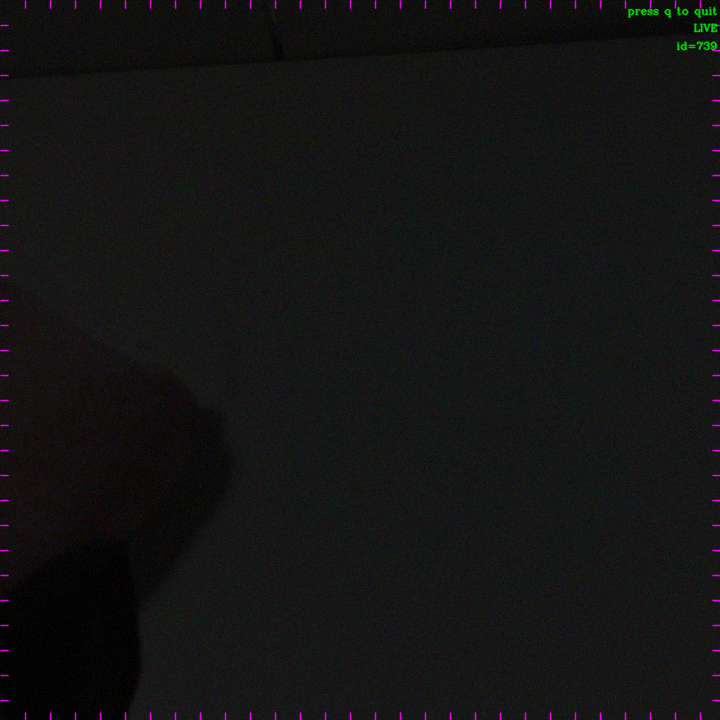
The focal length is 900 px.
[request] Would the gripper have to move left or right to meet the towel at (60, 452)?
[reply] left
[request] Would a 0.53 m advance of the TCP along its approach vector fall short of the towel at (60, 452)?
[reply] no
